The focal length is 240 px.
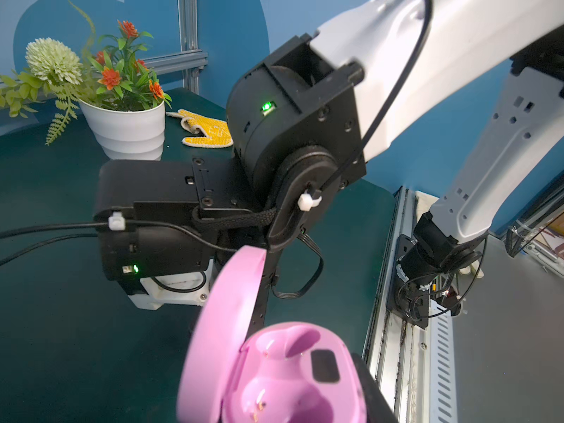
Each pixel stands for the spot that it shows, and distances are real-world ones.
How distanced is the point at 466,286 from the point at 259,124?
1.710 feet

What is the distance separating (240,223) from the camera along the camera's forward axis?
0.451 ft

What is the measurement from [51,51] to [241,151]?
1.337ft

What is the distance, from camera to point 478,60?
13.1 centimetres

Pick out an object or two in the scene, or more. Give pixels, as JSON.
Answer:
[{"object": "pink charging case", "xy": [284, 377]}]

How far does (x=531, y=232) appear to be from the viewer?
0.575m

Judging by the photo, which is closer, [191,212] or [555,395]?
[191,212]

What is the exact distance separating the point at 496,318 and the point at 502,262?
198 mm

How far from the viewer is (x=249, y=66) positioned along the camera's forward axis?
0.706m

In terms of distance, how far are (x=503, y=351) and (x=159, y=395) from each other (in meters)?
0.538

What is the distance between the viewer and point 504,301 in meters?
0.467

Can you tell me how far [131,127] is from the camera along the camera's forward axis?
0.412 meters

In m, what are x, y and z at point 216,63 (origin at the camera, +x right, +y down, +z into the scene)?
(-0.191, -0.398, 0.744)

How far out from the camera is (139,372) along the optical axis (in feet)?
0.847

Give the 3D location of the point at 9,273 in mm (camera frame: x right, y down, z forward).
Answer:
(-341, 72, 301)

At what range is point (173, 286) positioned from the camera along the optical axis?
19.3 cm

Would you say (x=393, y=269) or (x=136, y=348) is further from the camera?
(x=393, y=269)

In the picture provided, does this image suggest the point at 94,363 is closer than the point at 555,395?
Yes
